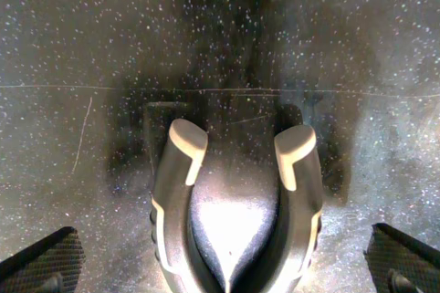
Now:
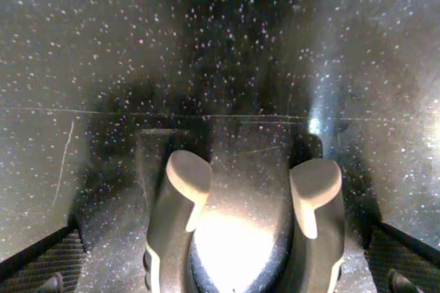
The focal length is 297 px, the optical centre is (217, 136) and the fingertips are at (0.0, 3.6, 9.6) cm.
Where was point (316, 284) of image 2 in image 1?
[298, 232]
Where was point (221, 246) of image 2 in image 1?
[218, 209]
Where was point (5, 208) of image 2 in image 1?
[32, 175]
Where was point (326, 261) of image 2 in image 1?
[306, 210]
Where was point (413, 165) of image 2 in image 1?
[381, 132]
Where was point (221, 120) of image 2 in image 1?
[215, 94]
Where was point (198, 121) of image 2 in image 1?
[195, 95]
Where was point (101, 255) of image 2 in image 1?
[113, 219]
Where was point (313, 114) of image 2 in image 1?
[292, 87]
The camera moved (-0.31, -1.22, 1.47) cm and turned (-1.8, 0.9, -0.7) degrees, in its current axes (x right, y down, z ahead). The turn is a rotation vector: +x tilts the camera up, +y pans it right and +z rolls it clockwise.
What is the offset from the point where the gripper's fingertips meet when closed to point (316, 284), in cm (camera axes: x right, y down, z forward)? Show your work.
Same point in image 1: (298, 232)
Lens distortion: small
Without the rotation = (298, 232) rotated by (1.8, -0.9, 0.7) degrees = (291, 222)
Shift in y = 222 − 284 = -62 px
Pixels from centre = 222 − 136 = 86 px
Depth = (focal length × move down − pixels from centre × move ahead) / shift = (297 × (-1.22) − 86 × 1.47) / (-62) = (-362.34 − 126.42) / (-62) = -488.76 / (-62) = 7.9 cm
Right of the camera = (x − centre x) × depth / focal length = (316 − 217) × 7.9 / 297 = 2.6 cm
Down from the camera = (y − centre y) × depth / focal length = (284 − 136) × 7.9 / 297 = 3.9 cm
From the fingertips = (right, down, depth) − fingertips = (2.6, 3.9, 7.9) − (0.0, 3.6, 9.6) = (2.6, 0.3, -1.7) cm
Would closing now pinch that exact spot? maybe
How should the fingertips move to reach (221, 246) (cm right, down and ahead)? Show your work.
Same point in image 1: (218, 209)
Lens distortion: small
Without the rotation = (218, 209) rotated by (1.8, -0.9, 0.7) degrees = (213, 199)
Shift in y = 199 − 246 = -47 px
Pixels from centre = 199 − 136 = 63 px
Depth = (focal length × move down − pixels from centre × move ahead) / shift = (297 × (-1.22) − 63 × 1.47) / (-47) = (-362.34 − 92.61) / (-47) = -454.95 / (-47) = 9.7 cm
Right of the camera = (x − centre x) × depth / focal length = (221 − 217) × 9.7 / 297 = 0.1 cm
Down from the camera = (y − centre y) × depth / focal length = (246 − 136) × 9.7 / 297 = 3.6 cm
From the fingertips = (right, down, depth) − fingertips = (0.1, 3.6, 9.7) − (0.0, 3.6, 9.6) = (0.1, 0.0, 0.1) cm
Would closing now pinch that exact spot? yes
